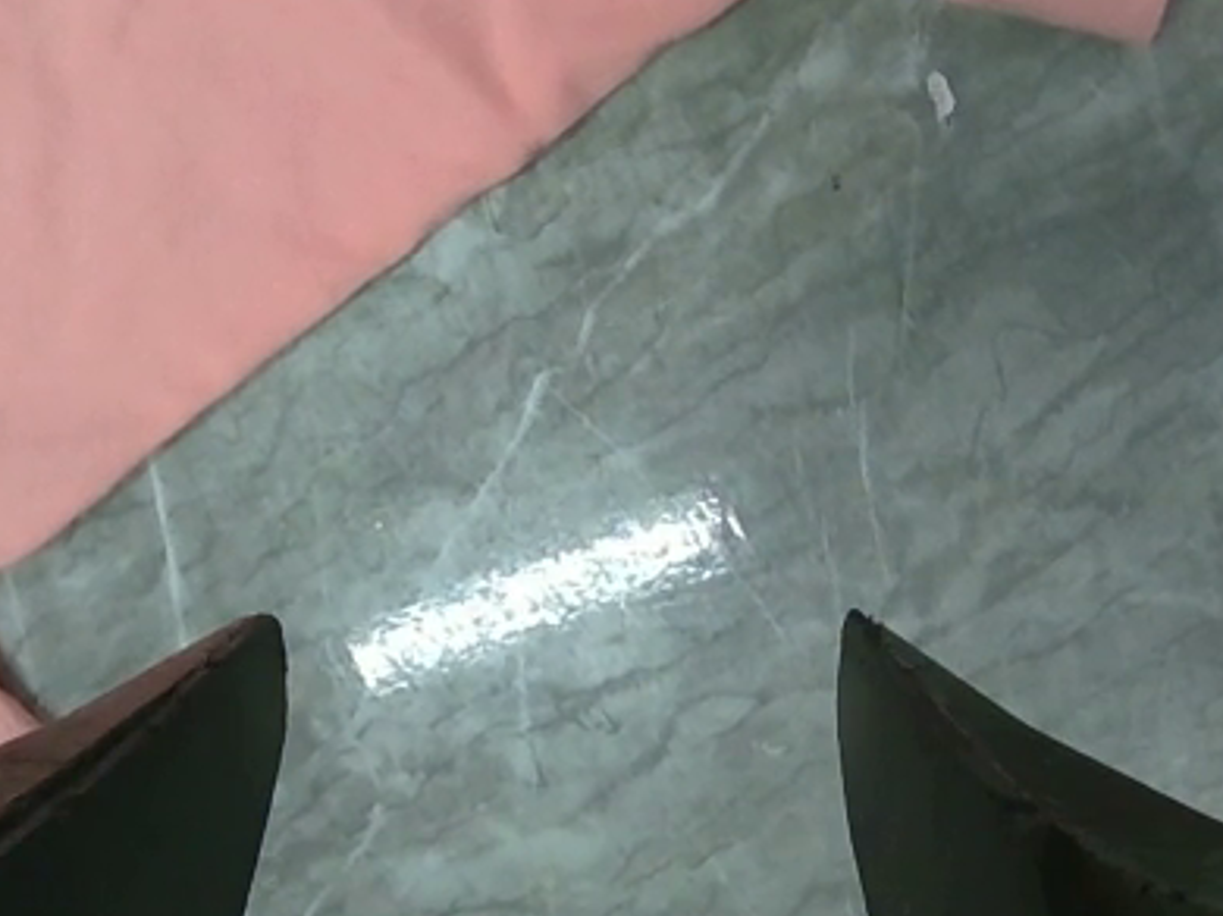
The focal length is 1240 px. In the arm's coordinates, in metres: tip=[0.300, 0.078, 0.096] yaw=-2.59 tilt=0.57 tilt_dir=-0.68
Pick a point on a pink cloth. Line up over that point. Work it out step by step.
Pink cloth: pixel (42, 79)
Where the gripper would land: (671, 447)
Gap right in the picture ≈ -0.118 m
Gap up in the picture ≈ 0.066 m
Picture right, in the arm's axes = (cos(yaw), sin(yaw)) = (cos(-2.59), sin(-2.59)) = (-0.852, -0.524)
Picture up, in the arm's axes = (-sin(yaw), cos(yaw)) = (0.524, -0.852)
Move = gap right × picture right + gap up × picture up = -0.118 × (-0.852, -0.524) + 0.066 × (0.524, -0.852) = (0.135, 0.006) m
Goal = tip + move = (0.300, 0.078) + (0.135, 0.006) = (0.435, 0.084) m
Distance to move = √(0.135² + 0.006²) = 0.135 m
Lined up already (within 0.02 m)? 0.135 ≥ 0.02, so no
